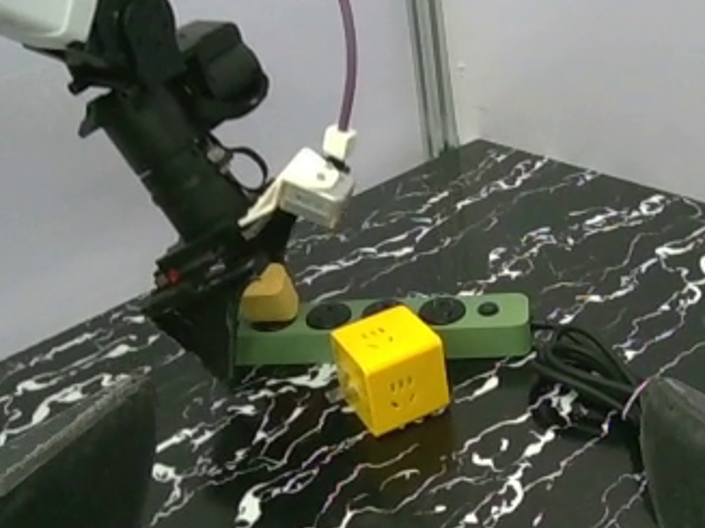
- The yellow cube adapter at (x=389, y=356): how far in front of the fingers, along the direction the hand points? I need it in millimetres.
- Approx. 247 millimetres
